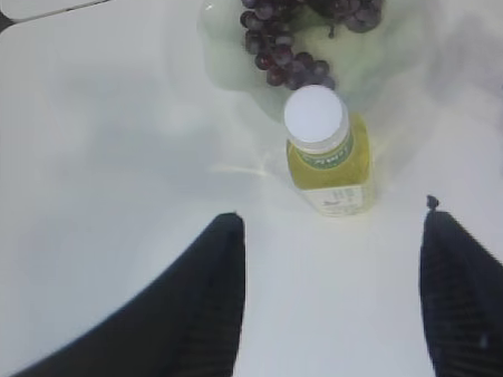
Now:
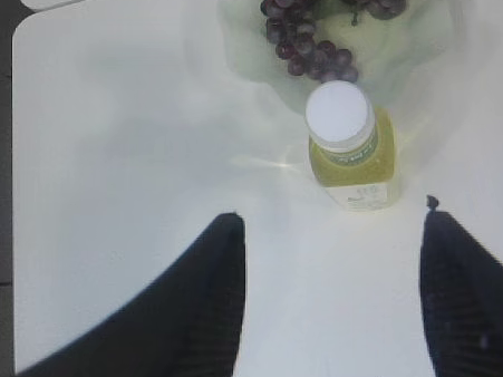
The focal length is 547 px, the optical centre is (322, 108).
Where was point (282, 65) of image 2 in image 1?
[261, 75]
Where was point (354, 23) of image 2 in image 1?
[330, 36]
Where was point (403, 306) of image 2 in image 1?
[377, 310]
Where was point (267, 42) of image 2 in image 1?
[246, 53]
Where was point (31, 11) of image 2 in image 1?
[11, 22]
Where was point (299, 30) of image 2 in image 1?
[278, 42]
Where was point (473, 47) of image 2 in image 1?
[445, 59]
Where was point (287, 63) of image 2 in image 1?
[265, 73]
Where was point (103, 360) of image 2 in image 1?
on the gripper
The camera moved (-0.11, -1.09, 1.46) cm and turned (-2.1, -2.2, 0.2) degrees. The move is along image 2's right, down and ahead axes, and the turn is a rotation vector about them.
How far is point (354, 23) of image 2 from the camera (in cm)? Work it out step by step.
In image 1: (330, 36)
Lens distortion: small
Corrected for the turn = (330, 36) rotated by (2.1, 2.2, -0.2) degrees = (351, 15)
Parallax in y = 15 − 23 = -8 px, too small to triangulate
Depth ≈ 55.8 cm
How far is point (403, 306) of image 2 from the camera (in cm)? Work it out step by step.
In image 1: (377, 310)
Lens distortion: small
Corrected for the turn = (377, 310) rotated by (2.1, 2.2, -0.2) degrees = (398, 288)
Parallax in y = 288 − 306 = -18 px
Pixels from centre = 288 − 108 = 180 px
Depth = (focal length × move down − pixels from centre × move ahead) ÷ parallax = (547 × (-1.09) − 180 × 1.46) ÷ (-18) = (-596.23 − 262.8) ÷ (-18) = -859.03 ÷ (-18) = 47.7 cm
